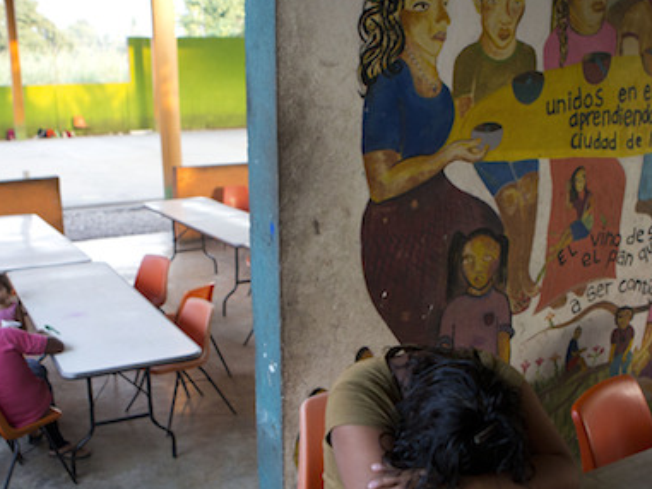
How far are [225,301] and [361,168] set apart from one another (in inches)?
194

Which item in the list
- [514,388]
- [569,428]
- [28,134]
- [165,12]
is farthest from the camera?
[28,134]

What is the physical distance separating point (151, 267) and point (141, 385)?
2.95ft

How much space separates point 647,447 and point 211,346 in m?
4.66

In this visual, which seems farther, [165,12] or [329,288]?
[165,12]

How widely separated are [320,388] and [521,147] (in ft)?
4.48

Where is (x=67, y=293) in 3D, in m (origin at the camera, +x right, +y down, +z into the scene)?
(-1.77, 0.34, 5.30)

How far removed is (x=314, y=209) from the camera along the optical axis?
114 inches

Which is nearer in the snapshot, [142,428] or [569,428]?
[569,428]

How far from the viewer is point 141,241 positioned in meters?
10.3

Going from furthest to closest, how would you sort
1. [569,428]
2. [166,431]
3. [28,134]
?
[28,134], [166,431], [569,428]

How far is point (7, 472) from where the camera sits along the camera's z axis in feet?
15.2

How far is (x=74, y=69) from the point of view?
32315 mm

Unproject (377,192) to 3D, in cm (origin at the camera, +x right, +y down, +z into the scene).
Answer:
(20, -20, 303)

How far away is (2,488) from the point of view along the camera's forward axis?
4440 millimetres

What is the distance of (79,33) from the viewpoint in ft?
120

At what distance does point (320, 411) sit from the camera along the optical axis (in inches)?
99.9

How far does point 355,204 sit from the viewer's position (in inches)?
118

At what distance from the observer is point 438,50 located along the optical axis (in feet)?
10.0

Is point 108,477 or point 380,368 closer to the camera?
point 380,368

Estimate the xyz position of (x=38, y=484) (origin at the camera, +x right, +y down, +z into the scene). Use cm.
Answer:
(-171, 143, 450)

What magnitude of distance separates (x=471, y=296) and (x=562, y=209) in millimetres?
655

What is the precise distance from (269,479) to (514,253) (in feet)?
4.88
